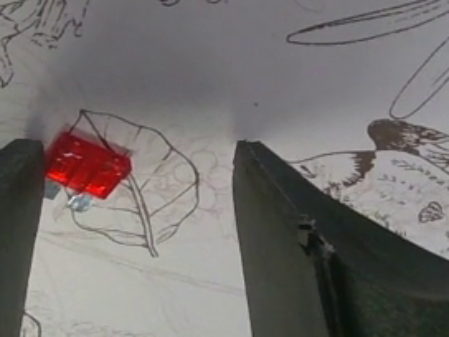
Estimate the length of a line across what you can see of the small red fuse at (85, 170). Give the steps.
Physical size ≈ 1.2 cm
Edges: (78, 191), (96, 143)
Size in pixels = √((96 - 78)² + (191 - 143)²) = 51 px
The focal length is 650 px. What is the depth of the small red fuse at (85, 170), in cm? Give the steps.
Distance = focal length · physical size / size in pixels = 650 · 1.2 / 51 = 15.3 cm
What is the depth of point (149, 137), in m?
0.15
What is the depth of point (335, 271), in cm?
7.7
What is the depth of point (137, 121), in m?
0.15
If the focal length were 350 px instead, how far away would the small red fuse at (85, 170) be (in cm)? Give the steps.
Distance = focal length · physical size / size in pixels = 350 · 1.2 / 51 = 8.2 cm
